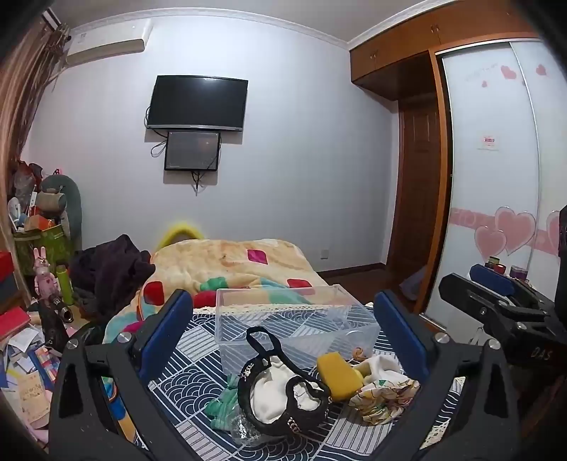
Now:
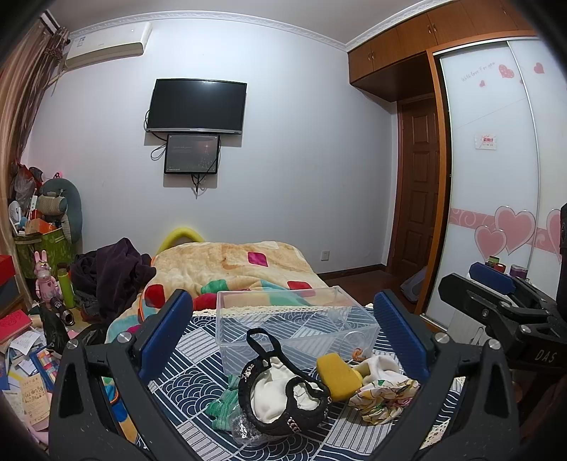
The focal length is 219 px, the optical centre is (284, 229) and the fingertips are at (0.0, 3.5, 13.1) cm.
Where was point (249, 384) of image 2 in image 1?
[248, 383]
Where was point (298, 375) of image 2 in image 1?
[298, 374]
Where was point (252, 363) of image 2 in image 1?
[252, 362]
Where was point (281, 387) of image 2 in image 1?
[281, 386]
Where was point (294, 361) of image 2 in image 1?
[294, 360]
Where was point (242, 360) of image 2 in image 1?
[241, 359]
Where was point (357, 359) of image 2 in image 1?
[358, 359]
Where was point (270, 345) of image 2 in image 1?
[270, 344]
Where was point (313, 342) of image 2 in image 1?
[312, 341]
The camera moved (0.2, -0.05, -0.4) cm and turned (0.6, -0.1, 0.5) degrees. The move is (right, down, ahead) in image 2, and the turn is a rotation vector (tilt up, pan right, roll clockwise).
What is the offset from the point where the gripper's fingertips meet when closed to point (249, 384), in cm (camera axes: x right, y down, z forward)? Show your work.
Match in image 1: (248, 383)
Lens distortion: too large to triangulate
Estimated depth ≈ 19.7 cm
Right of the camera ≈ -3.9 cm
Down from the camera ≈ 17.4 cm
Offset = (right, down, depth) - fingertips = (-3.9, 17.4, 19.7) - (0.0, 3.5, 13.1) = (-3.9, 13.9, 6.6) cm
Between the fingers? no
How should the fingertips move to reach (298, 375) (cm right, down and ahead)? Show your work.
Match in image 1: (298, 374)
Lens distortion: too large to triangulate
Estimated depth ≈ 24.1 cm
Right of the camera ≈ 1.9 cm
Down from the camera ≈ 19.2 cm
Offset = (right, down, depth) - fingertips = (1.9, 19.2, 24.1) - (0.0, 3.5, 13.1) = (1.9, 15.7, 11.0) cm
Between the fingers? no
